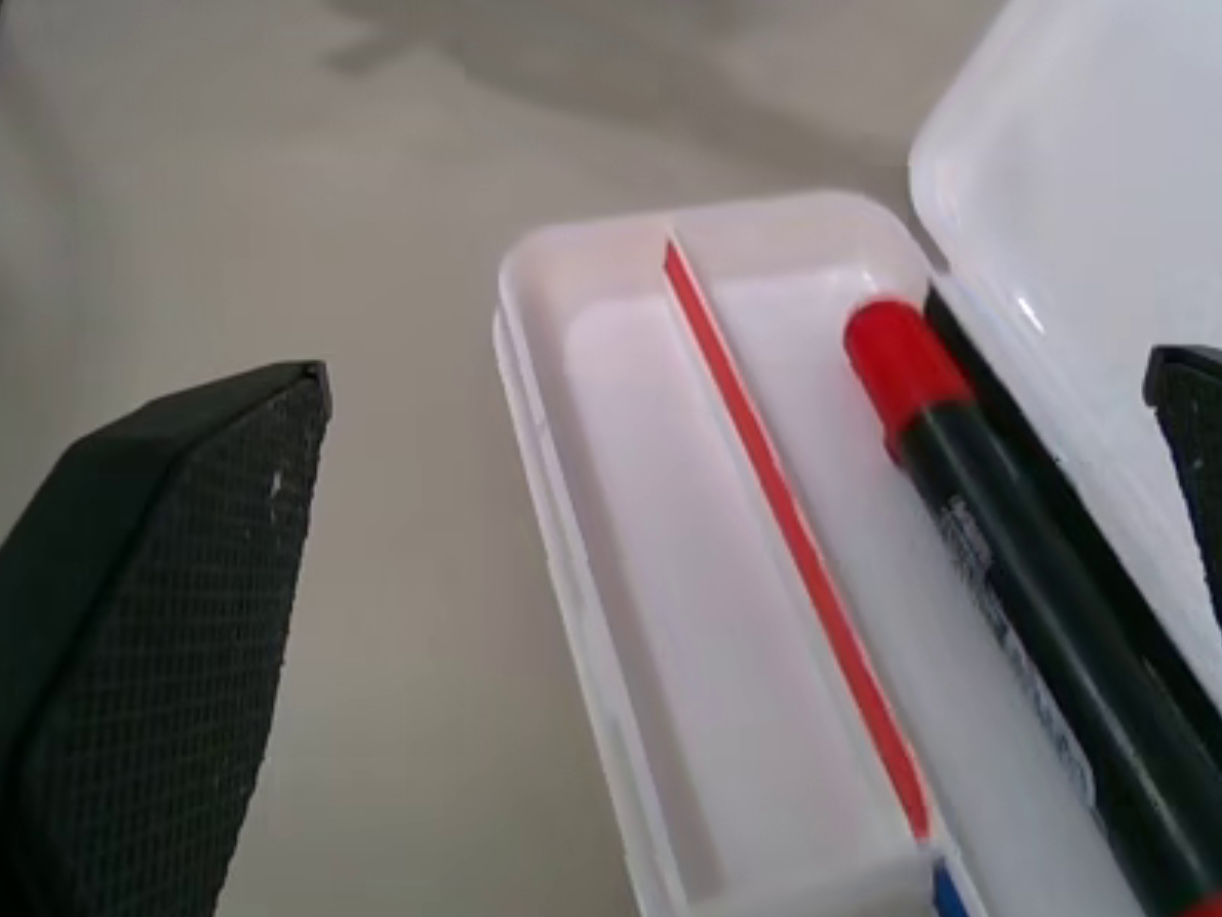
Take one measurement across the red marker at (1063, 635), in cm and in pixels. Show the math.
True size ≈ 1.7 cm
Edges: (1014, 666), (1106, 609)
Size in pixels = sqrt((1106 - 1014)^2 + (666 - 609)^2) = 108 px
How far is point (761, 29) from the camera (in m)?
0.351
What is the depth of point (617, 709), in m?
0.191
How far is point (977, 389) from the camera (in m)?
0.237
